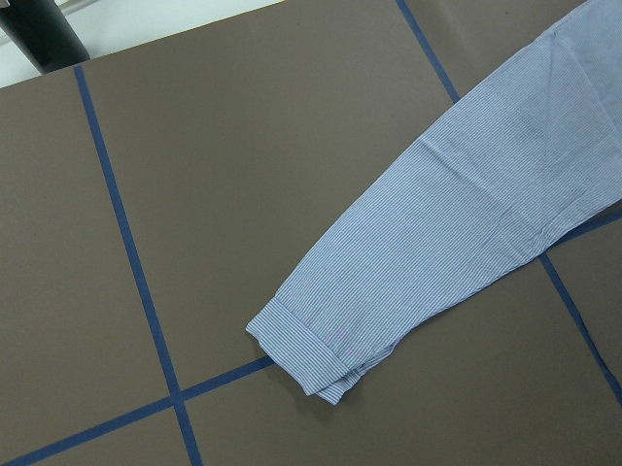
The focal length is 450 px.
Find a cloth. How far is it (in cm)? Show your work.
Position in the image: (519, 162)
Edge pixels: (415, 141), (514, 268)
Apparent size = √((514 - 415)² + (268 - 141)²) = 161 px
True size ≈ 17.6 cm
Distance = focal length × true size / apparent size = 450 × 17.6 / 161 = 49.2 cm
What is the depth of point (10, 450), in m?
0.415
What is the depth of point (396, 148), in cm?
51.3
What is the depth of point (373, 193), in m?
0.495
